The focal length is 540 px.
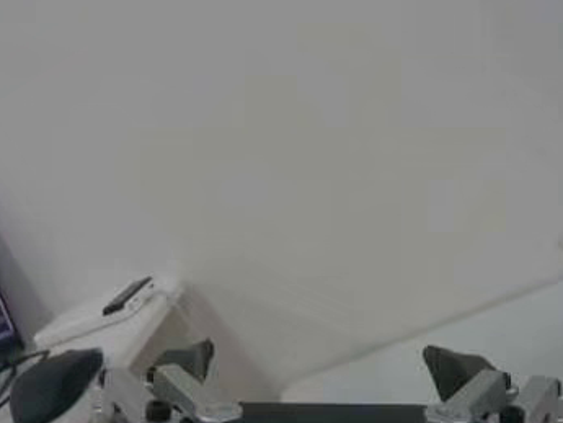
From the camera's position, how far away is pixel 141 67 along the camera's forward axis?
679 mm

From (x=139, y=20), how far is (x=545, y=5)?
0.474 metres

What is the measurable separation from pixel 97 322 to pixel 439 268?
440mm

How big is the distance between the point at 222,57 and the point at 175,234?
240 millimetres

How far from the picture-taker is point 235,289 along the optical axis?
0.740 metres

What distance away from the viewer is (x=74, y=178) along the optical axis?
73.3cm

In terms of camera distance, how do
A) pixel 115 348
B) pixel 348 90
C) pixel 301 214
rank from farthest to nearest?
pixel 301 214
pixel 348 90
pixel 115 348

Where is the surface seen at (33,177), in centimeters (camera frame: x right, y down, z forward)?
(-33.8, -4.6, 74.2)

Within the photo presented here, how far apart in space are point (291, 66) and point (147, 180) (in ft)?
0.790

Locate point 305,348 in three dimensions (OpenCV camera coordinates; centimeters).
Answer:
(3.4, 19.1, 74.7)

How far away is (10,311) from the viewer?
769 millimetres

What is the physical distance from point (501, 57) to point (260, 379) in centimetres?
53.1

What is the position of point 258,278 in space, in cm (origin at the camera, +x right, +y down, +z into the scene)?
(-3.1, 9.1, 73.0)

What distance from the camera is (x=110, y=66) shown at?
0.685m

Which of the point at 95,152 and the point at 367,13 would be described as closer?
the point at 367,13

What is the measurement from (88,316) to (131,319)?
0.078 metres

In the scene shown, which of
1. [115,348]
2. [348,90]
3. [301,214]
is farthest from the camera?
[301,214]

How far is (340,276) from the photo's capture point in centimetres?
71.1

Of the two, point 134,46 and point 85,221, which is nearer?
point 134,46

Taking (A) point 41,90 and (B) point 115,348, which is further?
(A) point 41,90

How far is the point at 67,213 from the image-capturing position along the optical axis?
74.8 centimetres

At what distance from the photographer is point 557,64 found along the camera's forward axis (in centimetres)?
60.2

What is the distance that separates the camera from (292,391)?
2.403ft
